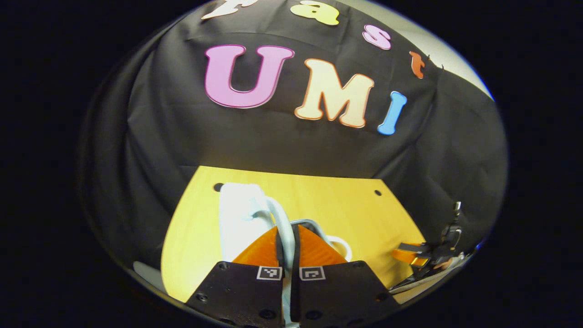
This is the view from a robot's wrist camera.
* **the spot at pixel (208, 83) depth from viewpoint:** 15.8 inches
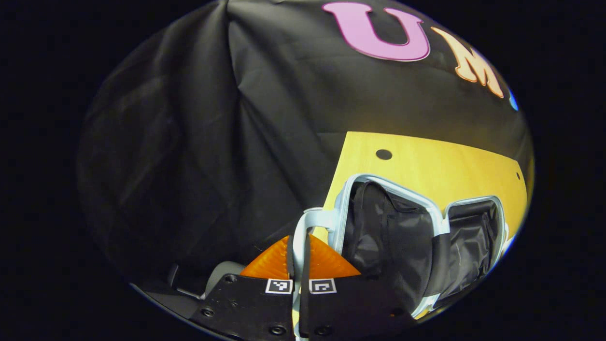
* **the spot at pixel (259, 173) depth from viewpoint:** 25.7 inches
